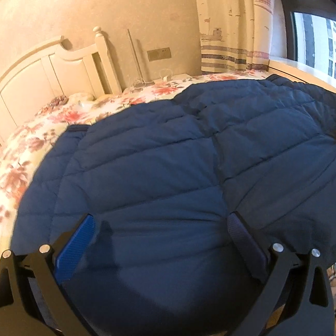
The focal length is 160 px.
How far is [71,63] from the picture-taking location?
0.816 metres

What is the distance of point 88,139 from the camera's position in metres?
0.202

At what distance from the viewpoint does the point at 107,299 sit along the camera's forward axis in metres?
0.075

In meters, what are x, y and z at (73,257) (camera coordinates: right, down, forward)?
(-0.053, 0.050, 0.067)

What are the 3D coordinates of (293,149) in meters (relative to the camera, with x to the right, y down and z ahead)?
(0.116, -0.017, 0.113)

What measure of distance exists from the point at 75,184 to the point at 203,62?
106.4 cm

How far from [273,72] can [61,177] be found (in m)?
0.816

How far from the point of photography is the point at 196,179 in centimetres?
12.7

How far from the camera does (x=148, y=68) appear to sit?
1043 millimetres

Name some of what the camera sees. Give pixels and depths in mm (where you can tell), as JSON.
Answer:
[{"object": "floral-sheeted bed", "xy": [6, 181]}, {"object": "navy quilted jacket", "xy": [161, 160], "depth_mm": 136}, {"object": "white headboard", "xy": [40, 70]}]

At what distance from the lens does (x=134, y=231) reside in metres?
0.108

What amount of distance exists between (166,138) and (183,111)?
0.056 meters

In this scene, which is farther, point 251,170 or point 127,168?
point 127,168

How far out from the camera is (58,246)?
62 mm

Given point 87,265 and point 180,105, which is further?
point 180,105

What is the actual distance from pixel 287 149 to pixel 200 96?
0.128m

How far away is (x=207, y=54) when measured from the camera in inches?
31.76

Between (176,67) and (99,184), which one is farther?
(176,67)
